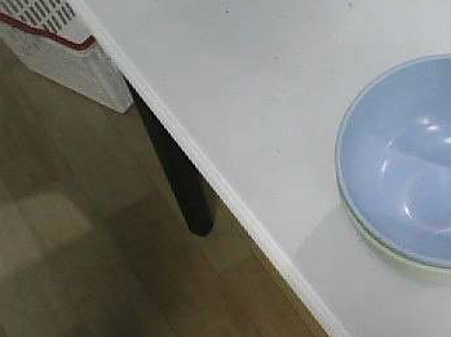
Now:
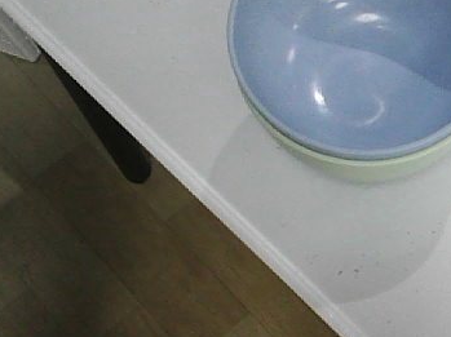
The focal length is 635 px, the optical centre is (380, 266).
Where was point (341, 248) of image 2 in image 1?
out of view
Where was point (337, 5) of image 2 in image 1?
[430, 128]
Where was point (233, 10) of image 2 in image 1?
[343, 127]
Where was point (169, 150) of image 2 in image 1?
[264, 231]
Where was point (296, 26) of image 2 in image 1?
[391, 140]
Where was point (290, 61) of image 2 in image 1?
[382, 170]
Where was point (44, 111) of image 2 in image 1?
[125, 159]
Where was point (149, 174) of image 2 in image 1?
[211, 229]
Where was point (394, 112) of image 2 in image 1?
out of view
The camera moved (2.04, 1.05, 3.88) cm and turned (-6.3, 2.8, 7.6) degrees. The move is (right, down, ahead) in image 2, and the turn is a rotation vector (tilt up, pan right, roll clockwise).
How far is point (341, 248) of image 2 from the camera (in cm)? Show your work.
Same point in image 1: out of view, so can't triangulate
Depth by eye ≈ 34.9 cm
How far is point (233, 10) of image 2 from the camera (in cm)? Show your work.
Same point in image 1: (343, 127)
Lens distortion: small
With the camera's turn undone = (343, 127) rotated by (6.3, -2.8, -7.6) degrees = (287, 60)
Shift in x = 287 - 233 = 54 px
Pixels from centre = 287 - 380 = -93 px
Depth = (focal length × move right - pixels from centre × move ahead) / shift = (635 × 2.04 - (-93) × 3.88) / 54 = (1295.4 - (-360.84)) / 54 = 1656.24 / 54 = 30.7 cm
